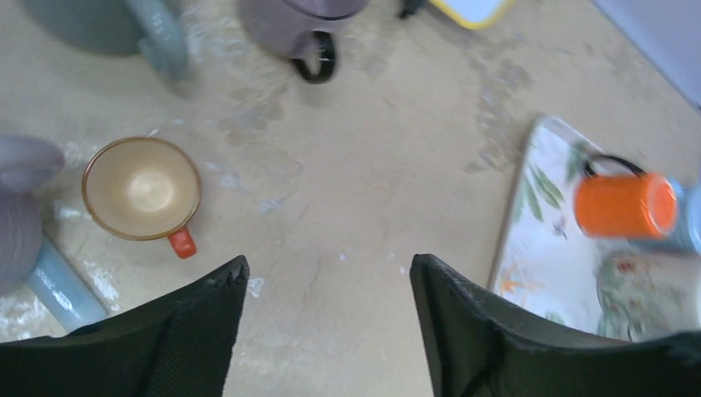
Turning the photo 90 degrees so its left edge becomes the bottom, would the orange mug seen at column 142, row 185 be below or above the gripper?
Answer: Below.
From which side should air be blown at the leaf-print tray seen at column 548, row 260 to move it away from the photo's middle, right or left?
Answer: Left.
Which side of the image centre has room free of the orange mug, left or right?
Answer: Right.
